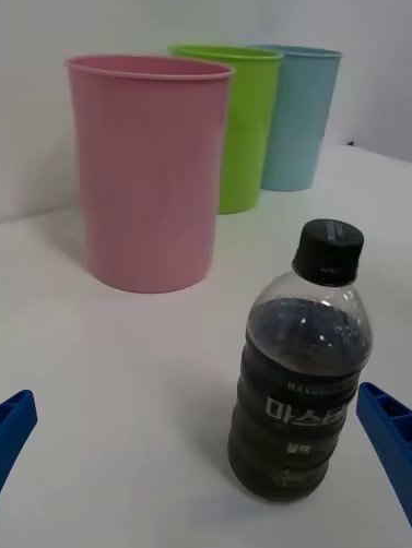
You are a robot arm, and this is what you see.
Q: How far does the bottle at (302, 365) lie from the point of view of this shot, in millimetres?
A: 217 mm
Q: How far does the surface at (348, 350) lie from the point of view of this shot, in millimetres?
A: 216 mm
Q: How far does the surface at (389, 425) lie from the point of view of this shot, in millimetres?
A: 123 mm
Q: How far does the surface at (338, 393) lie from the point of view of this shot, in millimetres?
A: 227 mm
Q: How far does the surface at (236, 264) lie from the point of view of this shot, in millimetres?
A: 543 mm
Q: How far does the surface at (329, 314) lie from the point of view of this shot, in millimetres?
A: 215 mm
